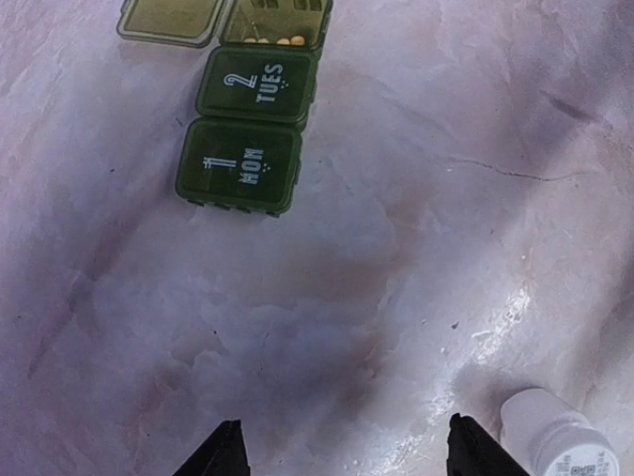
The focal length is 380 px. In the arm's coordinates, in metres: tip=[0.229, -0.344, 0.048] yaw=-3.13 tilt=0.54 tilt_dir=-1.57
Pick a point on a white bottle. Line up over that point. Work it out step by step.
White bottle: at (549, 436)
Spot straight below the gripper: (345, 394)
Error right in the picture: about 0.064 m
Error up in the picture: about -0.010 m
Picture right, in the arm's axes = (cos(yaw), sin(yaw)) = (cos(-3.13), sin(-3.13)) = (-1.000, -0.012)
Picture up, in the arm's axes = (-sin(yaw), cos(yaw)) = (0.012, -1.000)
Move = error right * picture right + error up * picture up = 0.064 * (-1.000, -0.012) + (-0.010) * (0.012, -1.000) = (-0.064, 0.009) m
New position = tip + move = (0.229, -0.344) + (-0.064, 0.009) = (0.165, -0.335) m
Length of the move = sqrt((-0.064)^2 + 0.009^2) = 0.065 m
Lined up to begin with (within 0.02 m)? 0.065 >= 0.02, so no
